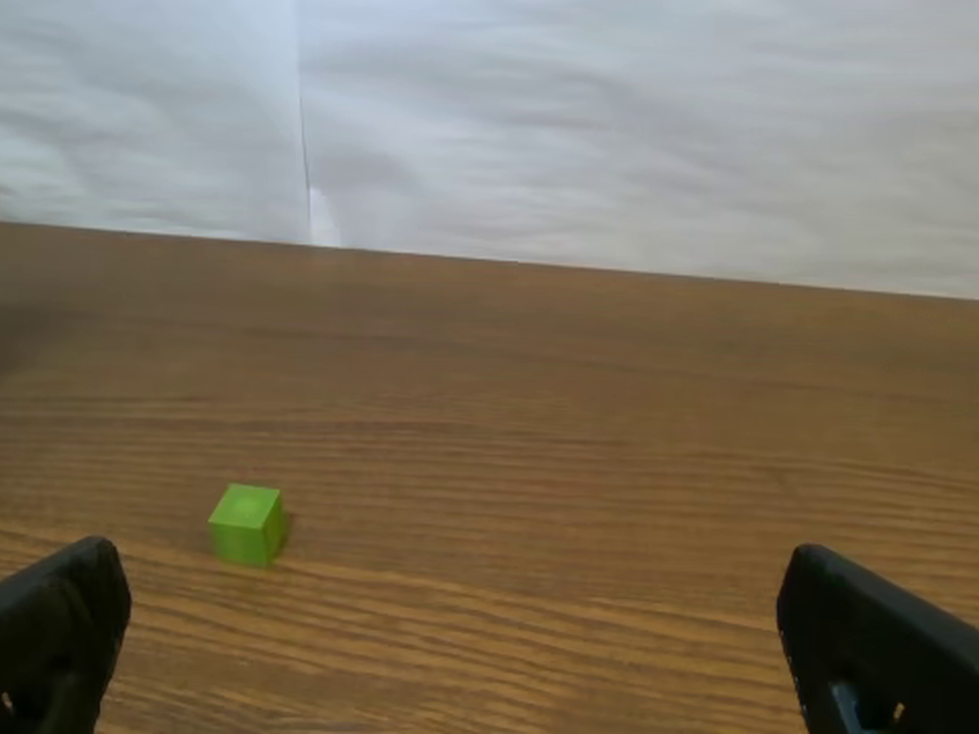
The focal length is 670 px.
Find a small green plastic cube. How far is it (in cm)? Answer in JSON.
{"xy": [245, 522], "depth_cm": 30.3}
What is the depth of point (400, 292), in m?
0.573
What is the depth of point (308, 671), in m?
0.270
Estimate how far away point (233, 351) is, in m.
0.486
